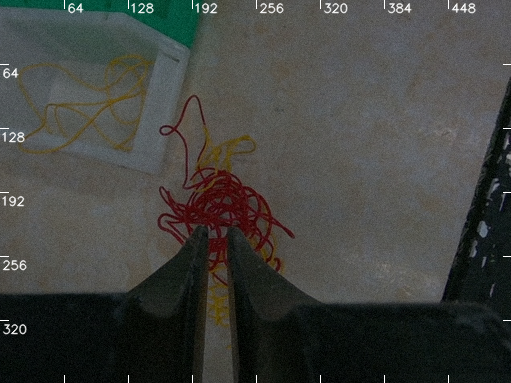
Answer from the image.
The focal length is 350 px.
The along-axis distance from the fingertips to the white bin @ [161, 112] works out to 17 cm.
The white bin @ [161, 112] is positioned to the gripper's left.
